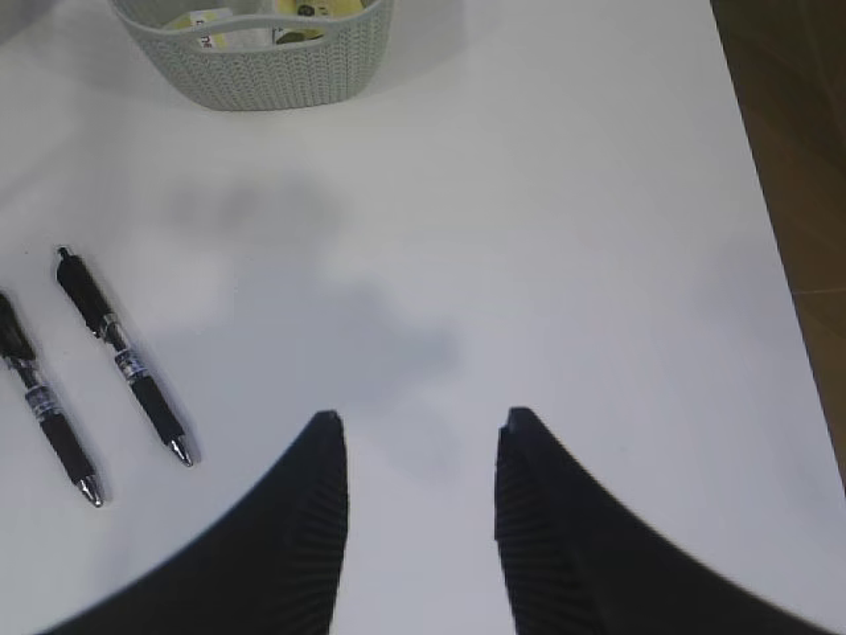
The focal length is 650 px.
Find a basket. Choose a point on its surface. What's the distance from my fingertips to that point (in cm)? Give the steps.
Where the fingertips would meet: pixel (419, 428), depth ~ 12.1 cm
Basket: pixel (253, 80), depth ~ 36.8 cm
Ahead = object depth - fingertip depth = 36.8 - 12.1 = 24.7 cm
Right of the fingertips ~ -9.6 cm
Down from the fingertips ~ -14.5 cm
Distance = sqrt(ahead**2 + right**2 + down**2) = sqrt(24.7**2 + (-9.6)**2 + (-14.5)**2) = 30.2 cm
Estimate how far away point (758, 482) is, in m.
0.36
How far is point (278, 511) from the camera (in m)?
0.08
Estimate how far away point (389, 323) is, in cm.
37.8
